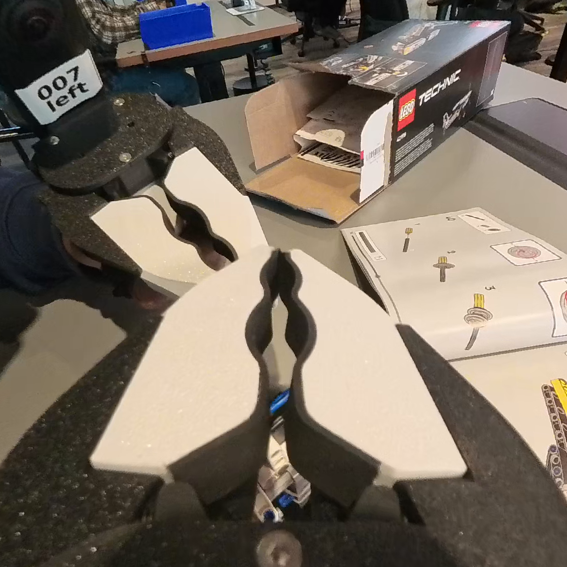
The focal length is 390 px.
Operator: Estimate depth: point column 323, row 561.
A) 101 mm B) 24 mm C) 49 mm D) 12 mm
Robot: C)
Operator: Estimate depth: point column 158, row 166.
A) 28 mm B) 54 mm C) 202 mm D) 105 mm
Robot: C)
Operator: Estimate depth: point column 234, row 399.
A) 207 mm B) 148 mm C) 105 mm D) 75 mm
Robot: D)
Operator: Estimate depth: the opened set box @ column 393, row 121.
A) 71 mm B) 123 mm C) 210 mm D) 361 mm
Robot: D)
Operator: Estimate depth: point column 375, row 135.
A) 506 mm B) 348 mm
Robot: B)
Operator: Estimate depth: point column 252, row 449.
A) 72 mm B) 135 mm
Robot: A)
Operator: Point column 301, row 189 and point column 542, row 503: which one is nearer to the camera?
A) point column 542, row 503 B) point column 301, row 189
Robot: A)
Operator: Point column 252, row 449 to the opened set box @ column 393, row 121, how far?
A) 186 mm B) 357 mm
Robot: B)
